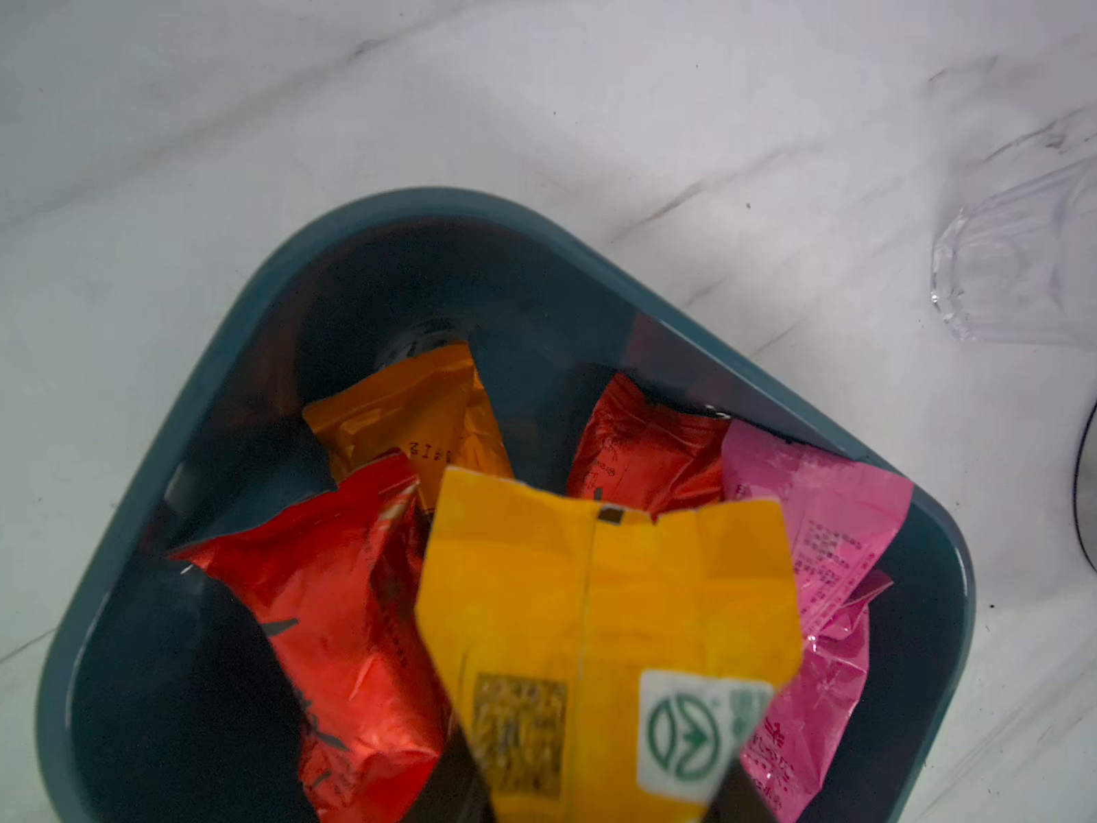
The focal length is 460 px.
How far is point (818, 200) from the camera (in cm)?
20.1
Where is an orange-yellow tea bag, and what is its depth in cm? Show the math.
Location: (418, 407)
Edges: (331, 469), (489, 405)
Apparent span = √((489 − 331)² + (469 − 405)²) = 170 px
Actual span ≈ 5.0 cm
Distance = focal length × actual span ÷ apparent span = 460 × 5.0 ÷ 170 = 13.5 cm
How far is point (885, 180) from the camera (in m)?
0.210
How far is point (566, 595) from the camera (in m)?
0.068
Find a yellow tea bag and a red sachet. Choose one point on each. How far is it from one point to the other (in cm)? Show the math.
Yellow tea bag: pixel (610, 629), depth ≈ 6.6 cm
Red sachet: pixel (646, 461), depth ≈ 15.3 cm
Gap across the image ≈ 2.5 cm
Depth gap = 15.3 − 6.6 = 8.7 cm
Total distance = √(gap across the image² + depth gap²) = √(2.5² + 8.7²) = 9.1 cm
